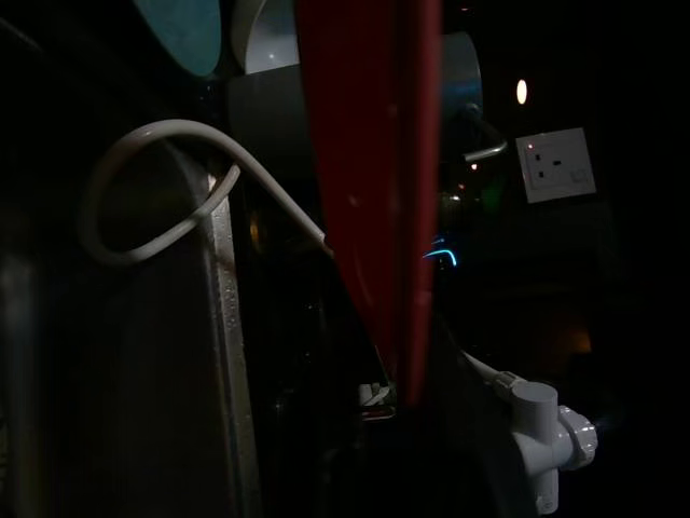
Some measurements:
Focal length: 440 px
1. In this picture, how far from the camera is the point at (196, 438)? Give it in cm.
39.1 cm.
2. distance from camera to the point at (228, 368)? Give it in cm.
40.2 cm.
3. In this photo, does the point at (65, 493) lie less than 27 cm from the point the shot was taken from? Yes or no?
No.
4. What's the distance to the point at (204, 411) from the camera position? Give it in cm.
39.4 cm.
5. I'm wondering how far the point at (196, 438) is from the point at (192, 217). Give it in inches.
7.9 in.
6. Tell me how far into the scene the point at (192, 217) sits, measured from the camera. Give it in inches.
15.0 in.
